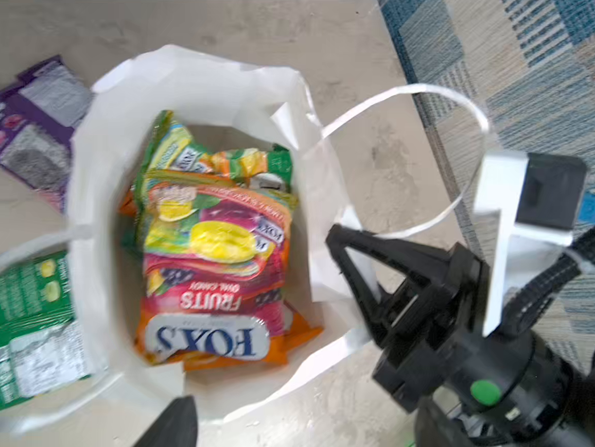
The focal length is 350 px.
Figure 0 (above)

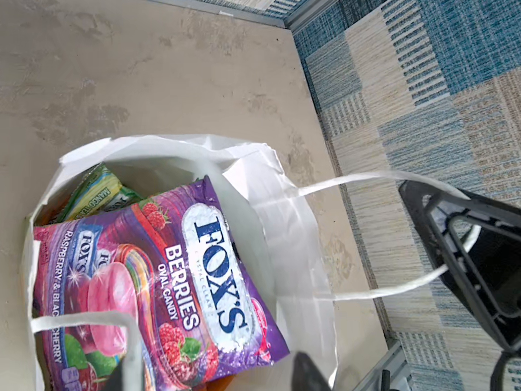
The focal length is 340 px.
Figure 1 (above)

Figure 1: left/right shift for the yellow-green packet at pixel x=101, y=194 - left 3.4 inches
